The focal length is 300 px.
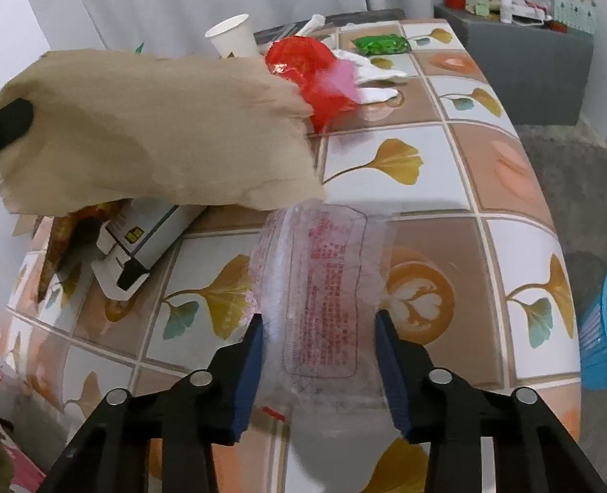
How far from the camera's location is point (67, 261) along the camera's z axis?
25.0 cm

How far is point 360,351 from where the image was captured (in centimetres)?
12.1

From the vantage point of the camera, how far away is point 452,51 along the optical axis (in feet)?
0.951

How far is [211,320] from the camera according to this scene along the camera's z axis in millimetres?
159

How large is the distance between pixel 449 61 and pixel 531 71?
0.756m

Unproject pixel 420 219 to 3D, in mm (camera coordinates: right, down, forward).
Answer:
(65, -15, 157)

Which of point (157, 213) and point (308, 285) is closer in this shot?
point (308, 285)

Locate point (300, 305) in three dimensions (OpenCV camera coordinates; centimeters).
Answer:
(-0.2, 2.7, 13.2)

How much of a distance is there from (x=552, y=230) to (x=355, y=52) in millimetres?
328

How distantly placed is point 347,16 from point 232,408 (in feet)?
3.200

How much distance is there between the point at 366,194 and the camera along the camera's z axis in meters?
0.179

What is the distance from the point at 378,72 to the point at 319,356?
28.4 cm

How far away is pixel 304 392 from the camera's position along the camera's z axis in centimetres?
11.8

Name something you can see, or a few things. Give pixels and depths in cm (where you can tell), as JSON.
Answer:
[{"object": "clear plastic wrapper", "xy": [323, 290]}, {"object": "tiled table", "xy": [499, 164], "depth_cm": 16.8}]

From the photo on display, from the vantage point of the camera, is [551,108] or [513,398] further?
[551,108]

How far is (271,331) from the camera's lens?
0.128 m

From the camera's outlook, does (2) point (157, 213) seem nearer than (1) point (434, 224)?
No

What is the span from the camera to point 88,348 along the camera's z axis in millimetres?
176
